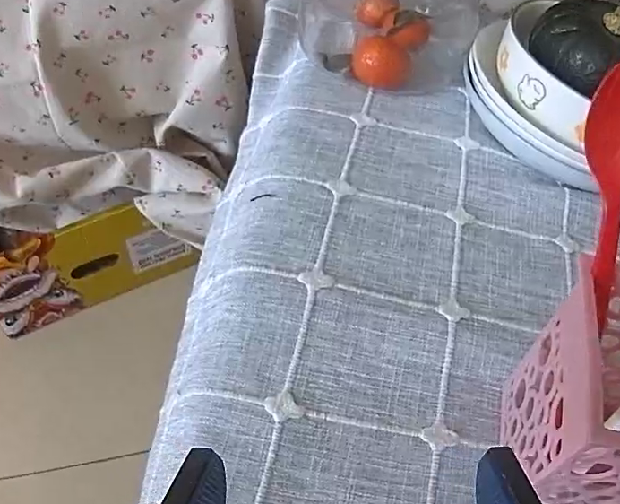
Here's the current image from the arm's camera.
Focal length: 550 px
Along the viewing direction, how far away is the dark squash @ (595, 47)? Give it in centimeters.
~30.3 cm

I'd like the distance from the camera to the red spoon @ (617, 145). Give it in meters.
~0.169 m

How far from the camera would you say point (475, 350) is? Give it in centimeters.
~26.7 cm

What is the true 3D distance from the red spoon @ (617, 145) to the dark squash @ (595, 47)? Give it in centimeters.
~18.0 cm

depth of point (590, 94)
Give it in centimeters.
~31.1 cm

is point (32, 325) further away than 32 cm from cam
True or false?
true

